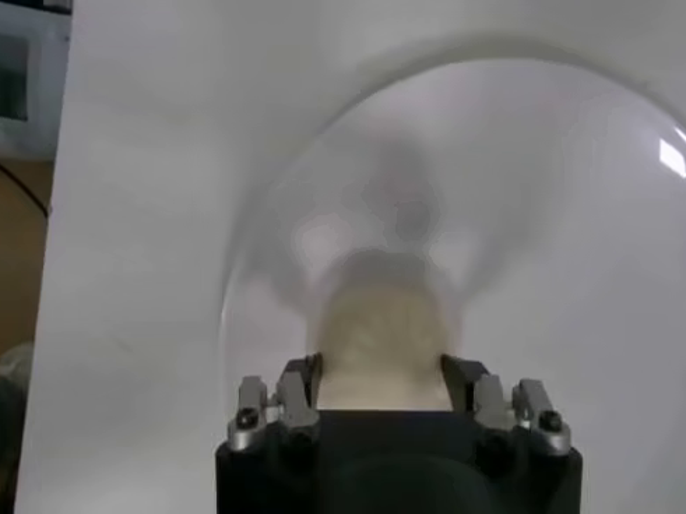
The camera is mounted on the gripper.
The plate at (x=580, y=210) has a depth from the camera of 0.26 m.
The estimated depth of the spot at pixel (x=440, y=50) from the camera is 0.26 m.
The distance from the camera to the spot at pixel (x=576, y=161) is 0.26 m.
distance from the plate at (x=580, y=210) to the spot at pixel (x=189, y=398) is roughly 0.25 m
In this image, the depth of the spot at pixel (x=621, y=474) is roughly 0.28 m.
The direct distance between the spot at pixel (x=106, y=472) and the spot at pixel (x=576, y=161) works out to 0.32 m.
